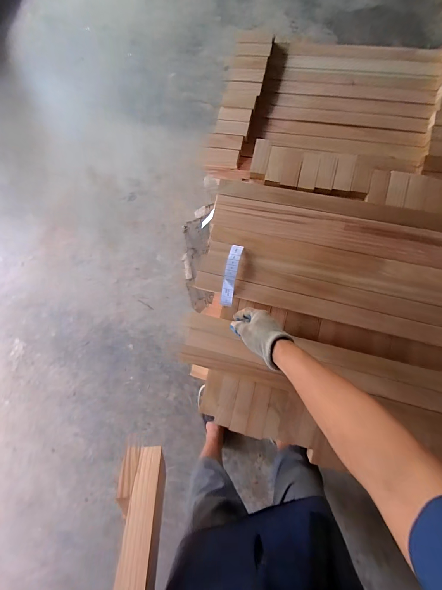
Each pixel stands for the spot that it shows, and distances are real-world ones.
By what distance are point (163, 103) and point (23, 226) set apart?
94.3cm

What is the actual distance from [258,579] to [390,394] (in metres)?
0.452

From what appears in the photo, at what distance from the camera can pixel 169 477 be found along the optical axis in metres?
1.170

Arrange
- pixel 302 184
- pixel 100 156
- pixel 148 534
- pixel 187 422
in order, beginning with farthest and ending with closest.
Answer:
pixel 100 156
pixel 187 422
pixel 302 184
pixel 148 534

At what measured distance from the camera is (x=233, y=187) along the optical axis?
2.218 feet

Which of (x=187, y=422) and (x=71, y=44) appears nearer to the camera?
(x=187, y=422)

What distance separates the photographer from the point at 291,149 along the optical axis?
69.8cm

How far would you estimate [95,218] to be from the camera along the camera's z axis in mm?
1289

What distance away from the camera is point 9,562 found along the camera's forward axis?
3.992ft

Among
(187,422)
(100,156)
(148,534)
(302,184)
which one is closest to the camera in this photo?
(148,534)

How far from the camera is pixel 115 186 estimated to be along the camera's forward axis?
1325 mm

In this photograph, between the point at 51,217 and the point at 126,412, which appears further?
the point at 51,217

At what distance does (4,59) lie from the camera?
150.4 cm

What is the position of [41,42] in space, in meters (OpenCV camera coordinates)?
(-0.984, -1.382, 1.449)

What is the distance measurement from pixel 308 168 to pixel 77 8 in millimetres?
1665

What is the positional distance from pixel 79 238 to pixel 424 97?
138.2 cm

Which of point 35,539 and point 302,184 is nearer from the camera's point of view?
point 302,184

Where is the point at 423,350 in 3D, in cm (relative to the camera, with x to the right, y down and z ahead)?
(48.8, 13.3, 63.7)

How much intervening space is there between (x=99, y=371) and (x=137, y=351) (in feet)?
0.674

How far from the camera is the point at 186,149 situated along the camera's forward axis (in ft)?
4.358

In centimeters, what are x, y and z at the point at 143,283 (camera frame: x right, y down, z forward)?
(-36.3, -5.2, 124.1)

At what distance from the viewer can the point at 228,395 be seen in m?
0.686

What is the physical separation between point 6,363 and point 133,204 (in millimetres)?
991
